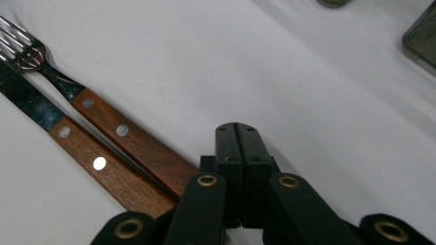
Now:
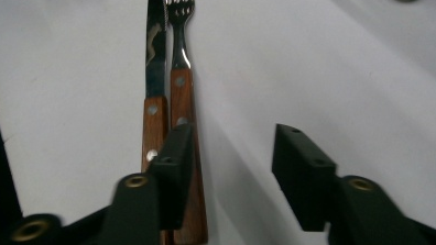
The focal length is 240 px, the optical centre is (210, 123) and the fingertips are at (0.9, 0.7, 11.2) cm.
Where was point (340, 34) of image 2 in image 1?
[268, 43]
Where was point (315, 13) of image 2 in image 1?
[242, 22]
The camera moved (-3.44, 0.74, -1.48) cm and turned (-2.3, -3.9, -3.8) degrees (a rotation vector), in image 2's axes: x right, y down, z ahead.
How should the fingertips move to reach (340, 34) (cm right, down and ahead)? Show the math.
Match in image 1: (268, 43)
Lens distortion: small
Without the rotation = (268, 43) rotated by (2.3, 3.9, 3.8) degrees = (292, 35)
Shift in x = 292 − 340 = -48 px
Pixels from centre = 292 − 210 = 82 px
Depth = (focal length × move right − pixels from centre × move ahead) ÷ shift = (240 × (-3.44) − 82 × (-1.48)) ÷ (-48) = (-825.6 − (-121.36)) ÷ (-48) = -704.24 ÷ (-48) = 14.7 cm
Right of the camera = (x − centre x) × depth ÷ focal length = (340 − 210) × 14.7 ÷ 240 = 8.0 cm
Down from the camera = (y − centre y) × depth ÷ focal length = (34 − 123) × 14.7 ÷ 240 = -5.5 cm
From the fingertips = (right, down, depth) − fingertips = (8.0, -5.5, 14.7) − (0.9, 0.7, 11.2) = (7.1, -6.2, 3.5) cm
Between the fingers? no
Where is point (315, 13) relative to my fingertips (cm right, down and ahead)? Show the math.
Match in image 1: (242, 22)
Lens distortion: small
Without the rotation = (242, 22) rotated by (2.3, 3.9, 3.8) degrees = (267, 12)
Shift in x = 267 − 315 = -48 px
Pixels from centre = 267 − 210 = 57 px
Depth = (focal length × move right − pixels from centre × move ahead) ÷ shift = (240 × (-3.44) − 57 × (-1.48)) ÷ (-48) = (-825.6 − (-84.36)) ÷ (-48) = -741.24 ÷ (-48) = 15.4 cm
Right of the camera ≈ 6.9 cm
Down from the camera ≈ -7.2 cm
From the fingertips = (right, down, depth) − fingertips = (6.9, -7.2, 15.4) − (0.9, 0.7, 11.2) = (6.0, -7.9, 4.2) cm
Between the fingers? no
